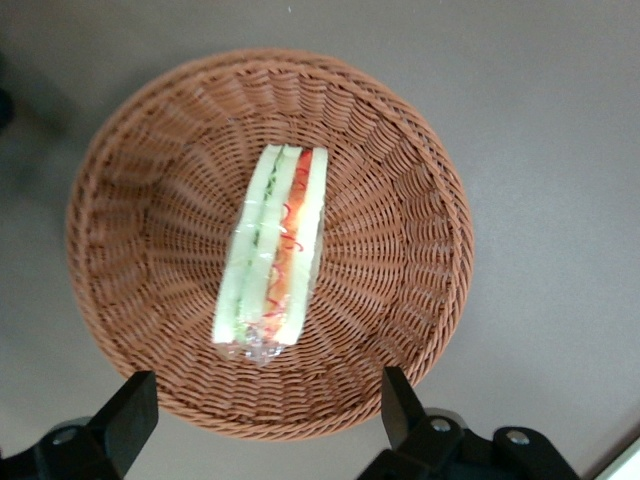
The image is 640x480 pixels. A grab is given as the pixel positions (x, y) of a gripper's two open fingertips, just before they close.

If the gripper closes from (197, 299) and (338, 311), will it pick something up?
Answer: Yes

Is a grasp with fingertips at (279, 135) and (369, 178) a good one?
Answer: No

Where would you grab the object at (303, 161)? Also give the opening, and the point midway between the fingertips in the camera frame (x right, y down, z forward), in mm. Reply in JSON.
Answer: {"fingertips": [[205, 272], [330, 298]], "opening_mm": 77, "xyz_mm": [-33, 24, 233]}

